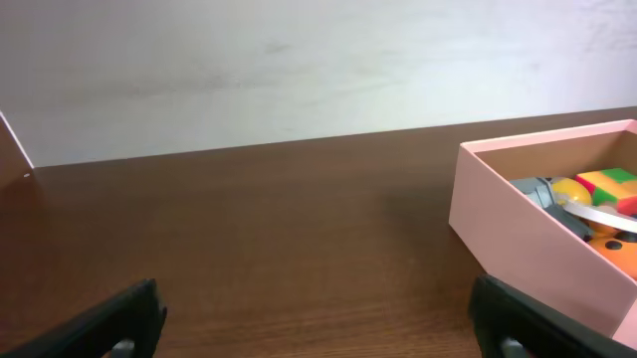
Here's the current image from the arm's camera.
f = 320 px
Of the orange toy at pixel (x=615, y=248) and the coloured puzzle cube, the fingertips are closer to the orange toy.
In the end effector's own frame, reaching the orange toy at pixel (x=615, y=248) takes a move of 21.4 cm to the right, 7.3 cm down and 11.6 cm forward.
